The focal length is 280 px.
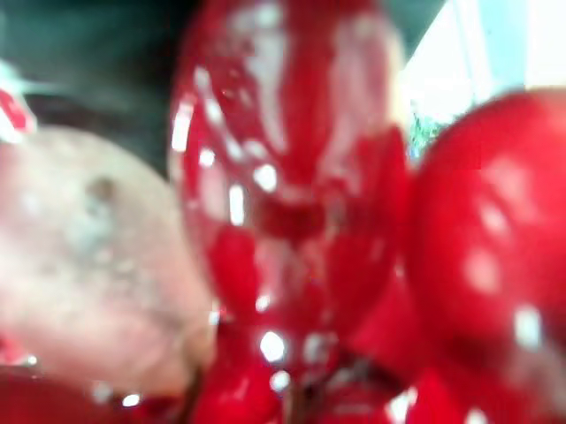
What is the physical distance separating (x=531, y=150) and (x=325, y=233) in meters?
0.068

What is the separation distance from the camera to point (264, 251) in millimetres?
90

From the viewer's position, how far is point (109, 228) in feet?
0.328

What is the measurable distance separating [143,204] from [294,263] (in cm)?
5.9

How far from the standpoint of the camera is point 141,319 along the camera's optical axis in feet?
0.304

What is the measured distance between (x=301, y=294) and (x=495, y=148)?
79 millimetres

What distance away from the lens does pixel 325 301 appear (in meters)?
0.090

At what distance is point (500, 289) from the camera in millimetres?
88

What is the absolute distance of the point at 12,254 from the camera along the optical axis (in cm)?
9.0

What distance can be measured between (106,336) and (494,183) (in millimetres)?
131

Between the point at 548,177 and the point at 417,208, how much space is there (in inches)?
1.43

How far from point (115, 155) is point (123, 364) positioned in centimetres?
7.2

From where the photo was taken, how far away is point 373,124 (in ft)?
0.335

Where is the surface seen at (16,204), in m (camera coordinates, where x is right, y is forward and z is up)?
(-0.084, 0.093, 0.007)

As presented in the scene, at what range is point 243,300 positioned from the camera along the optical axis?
94 mm

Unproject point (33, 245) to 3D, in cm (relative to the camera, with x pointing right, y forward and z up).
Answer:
(-7.8, 9.3, -0.7)

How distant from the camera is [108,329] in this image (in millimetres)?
88

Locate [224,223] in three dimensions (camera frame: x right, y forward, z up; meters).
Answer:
(-0.015, 0.094, 0.001)
